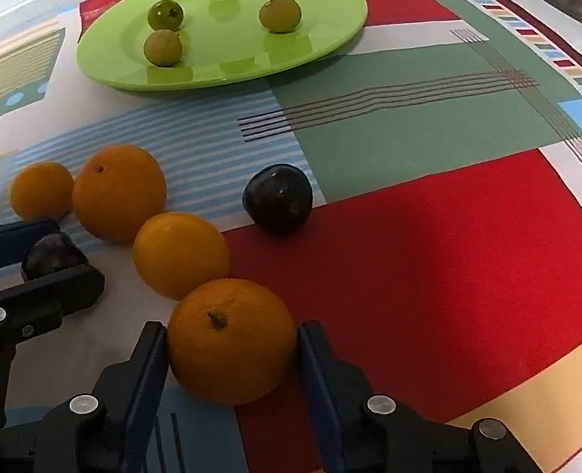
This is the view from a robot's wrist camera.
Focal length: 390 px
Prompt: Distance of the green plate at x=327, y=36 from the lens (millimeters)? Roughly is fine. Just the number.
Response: 219

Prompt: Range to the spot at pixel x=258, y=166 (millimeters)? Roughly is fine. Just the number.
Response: 182

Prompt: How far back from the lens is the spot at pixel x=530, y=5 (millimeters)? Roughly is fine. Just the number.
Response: 309

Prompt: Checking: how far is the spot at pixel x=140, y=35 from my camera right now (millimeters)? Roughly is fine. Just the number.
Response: 260

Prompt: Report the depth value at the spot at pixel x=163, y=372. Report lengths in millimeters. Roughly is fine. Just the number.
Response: 104

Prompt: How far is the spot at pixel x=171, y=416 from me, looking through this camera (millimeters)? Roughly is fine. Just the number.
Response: 120

